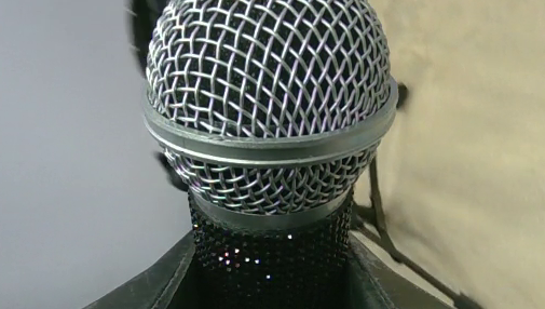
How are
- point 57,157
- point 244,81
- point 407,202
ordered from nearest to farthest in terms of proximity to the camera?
point 244,81, point 407,202, point 57,157

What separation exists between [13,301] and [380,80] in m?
0.576

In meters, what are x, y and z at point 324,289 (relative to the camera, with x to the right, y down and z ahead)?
(0.012, 0.031, 0.108)

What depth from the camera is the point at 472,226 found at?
330 mm

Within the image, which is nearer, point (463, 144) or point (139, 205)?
point (463, 144)

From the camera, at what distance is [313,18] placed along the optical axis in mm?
79

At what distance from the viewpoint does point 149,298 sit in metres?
0.086

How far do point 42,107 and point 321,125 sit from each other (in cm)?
47.3

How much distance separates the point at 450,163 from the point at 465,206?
0.036m

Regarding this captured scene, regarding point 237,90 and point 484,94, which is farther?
point 484,94

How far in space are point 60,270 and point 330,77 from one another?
0.558 metres

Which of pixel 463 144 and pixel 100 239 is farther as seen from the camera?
pixel 100 239

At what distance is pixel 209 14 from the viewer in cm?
8.0

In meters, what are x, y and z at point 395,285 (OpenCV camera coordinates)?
(0.025, 0.027, 0.094)

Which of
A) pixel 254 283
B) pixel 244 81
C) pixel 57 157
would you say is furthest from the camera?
pixel 57 157

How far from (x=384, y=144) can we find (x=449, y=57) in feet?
0.287

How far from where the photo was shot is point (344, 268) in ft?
0.366

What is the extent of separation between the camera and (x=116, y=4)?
0.490 m

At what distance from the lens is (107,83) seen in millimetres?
510

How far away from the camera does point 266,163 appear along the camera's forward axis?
80mm

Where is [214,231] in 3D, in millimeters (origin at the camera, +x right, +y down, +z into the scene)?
(-12, 17, 100)

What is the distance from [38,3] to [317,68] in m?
0.458

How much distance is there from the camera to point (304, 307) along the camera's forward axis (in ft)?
0.351
